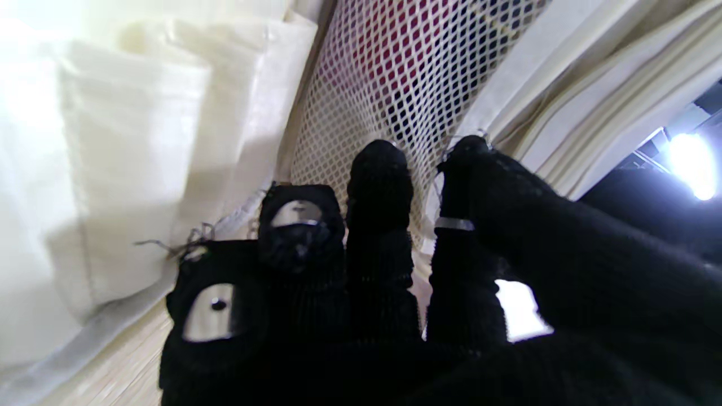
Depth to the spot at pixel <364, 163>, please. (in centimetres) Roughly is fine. Approximately 10 cm
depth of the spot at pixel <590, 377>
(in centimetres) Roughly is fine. Approximately 4 cm
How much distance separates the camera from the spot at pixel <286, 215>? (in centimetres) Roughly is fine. Approximately 8 cm
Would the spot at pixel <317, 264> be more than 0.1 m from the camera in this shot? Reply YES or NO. NO
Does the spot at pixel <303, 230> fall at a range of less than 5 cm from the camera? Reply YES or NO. NO
